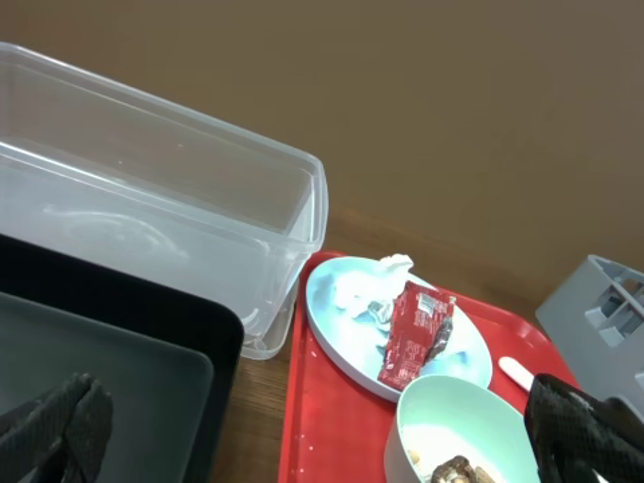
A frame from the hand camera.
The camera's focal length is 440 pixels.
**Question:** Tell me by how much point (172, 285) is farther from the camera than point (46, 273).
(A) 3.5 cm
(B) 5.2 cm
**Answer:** (B) 5.2 cm

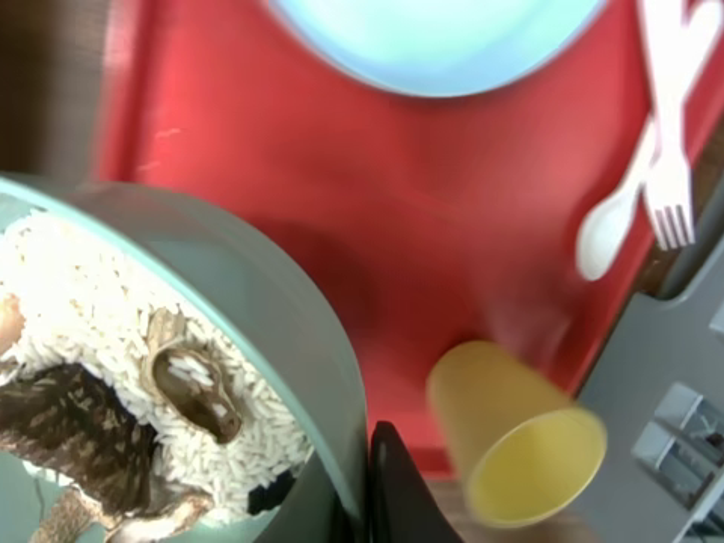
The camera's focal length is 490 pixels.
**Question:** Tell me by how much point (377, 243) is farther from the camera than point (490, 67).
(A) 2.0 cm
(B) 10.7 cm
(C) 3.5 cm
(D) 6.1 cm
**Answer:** (C) 3.5 cm

